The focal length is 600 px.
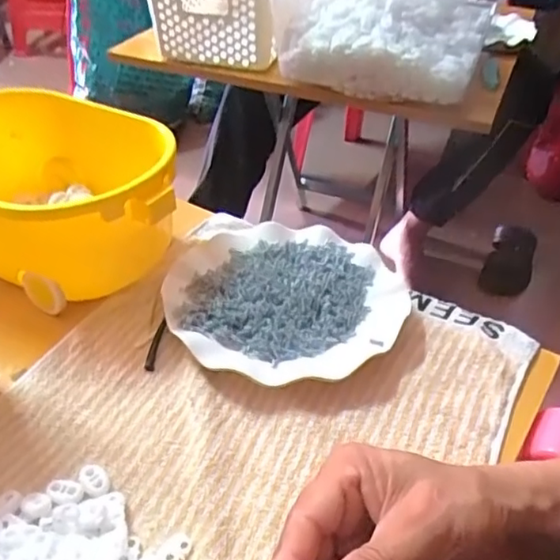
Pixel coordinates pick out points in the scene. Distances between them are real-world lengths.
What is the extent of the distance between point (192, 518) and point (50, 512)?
8.2 cm

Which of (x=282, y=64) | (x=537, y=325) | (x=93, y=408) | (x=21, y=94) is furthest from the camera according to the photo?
(x=537, y=325)

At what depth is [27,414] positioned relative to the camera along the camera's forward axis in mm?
401

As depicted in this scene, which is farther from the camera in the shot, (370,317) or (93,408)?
(370,317)

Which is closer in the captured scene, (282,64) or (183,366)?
(183,366)

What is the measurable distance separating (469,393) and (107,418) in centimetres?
26.2

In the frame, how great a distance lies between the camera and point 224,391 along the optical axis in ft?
1.35

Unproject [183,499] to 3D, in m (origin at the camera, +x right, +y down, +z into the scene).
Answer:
(-0.058, 0.132, 0.352)

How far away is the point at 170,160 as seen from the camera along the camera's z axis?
470 mm

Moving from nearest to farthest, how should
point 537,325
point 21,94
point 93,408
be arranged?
point 93,408 → point 21,94 → point 537,325

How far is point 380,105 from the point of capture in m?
0.89

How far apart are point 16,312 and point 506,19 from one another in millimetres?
962

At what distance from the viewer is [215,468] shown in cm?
36.6

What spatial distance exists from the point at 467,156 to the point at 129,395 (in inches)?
54.43

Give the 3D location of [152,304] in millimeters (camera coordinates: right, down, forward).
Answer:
(-105, 21, 492)

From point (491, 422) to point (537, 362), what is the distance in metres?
0.07

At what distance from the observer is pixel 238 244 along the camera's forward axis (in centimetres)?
52.7

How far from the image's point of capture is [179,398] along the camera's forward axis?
41.4 centimetres

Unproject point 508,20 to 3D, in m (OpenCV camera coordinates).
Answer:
(0.395, -0.447, 1.066)

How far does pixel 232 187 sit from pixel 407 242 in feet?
1.46

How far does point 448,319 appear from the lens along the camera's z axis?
485mm

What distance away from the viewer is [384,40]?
81.7 centimetres

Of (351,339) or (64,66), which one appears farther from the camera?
(64,66)
